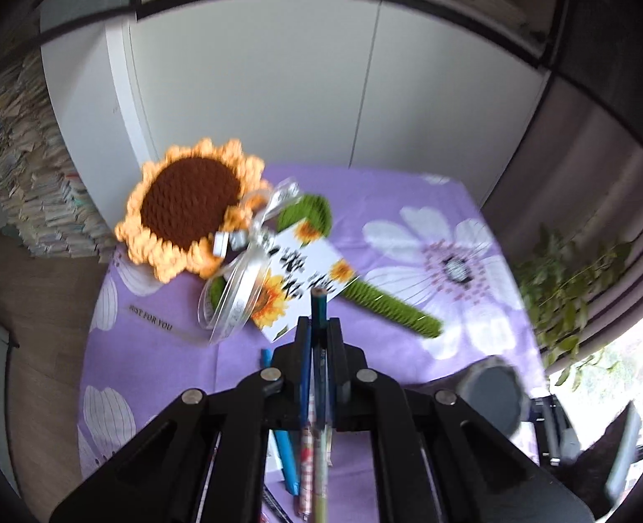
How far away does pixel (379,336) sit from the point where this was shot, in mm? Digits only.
252

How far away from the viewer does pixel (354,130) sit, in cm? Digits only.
55.7

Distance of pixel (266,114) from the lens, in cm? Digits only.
49.8

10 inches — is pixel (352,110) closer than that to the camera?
No.

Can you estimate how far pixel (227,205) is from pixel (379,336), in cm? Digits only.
21.8

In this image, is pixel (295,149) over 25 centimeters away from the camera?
Yes.

